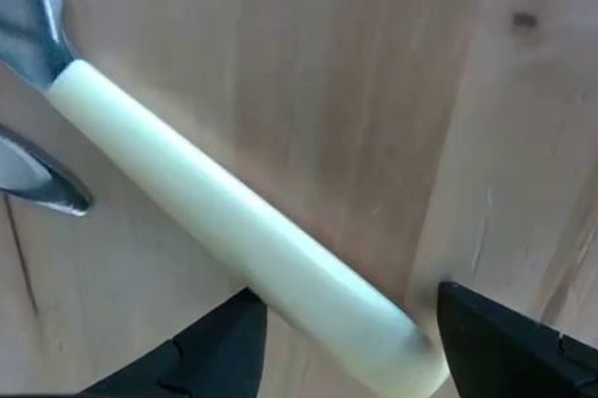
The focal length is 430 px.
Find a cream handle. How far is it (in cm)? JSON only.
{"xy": [300, 279], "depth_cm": 9.3}
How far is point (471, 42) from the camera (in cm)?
7.9
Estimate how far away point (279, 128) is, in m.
0.087
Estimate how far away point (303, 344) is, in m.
0.115
